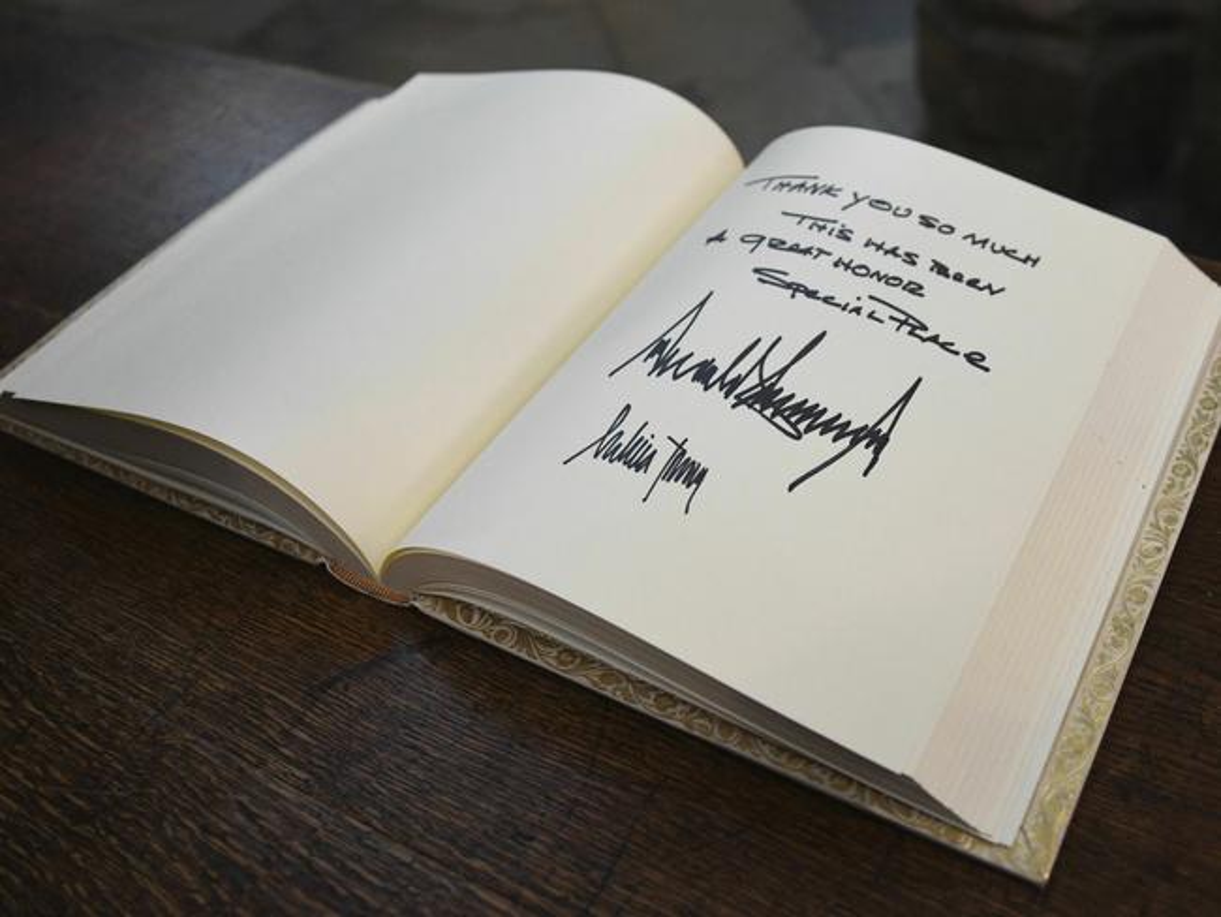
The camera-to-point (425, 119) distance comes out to 110.9 centimetres.
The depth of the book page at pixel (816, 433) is 85.1 centimetres.
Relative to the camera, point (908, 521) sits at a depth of 82.2 centimetres.
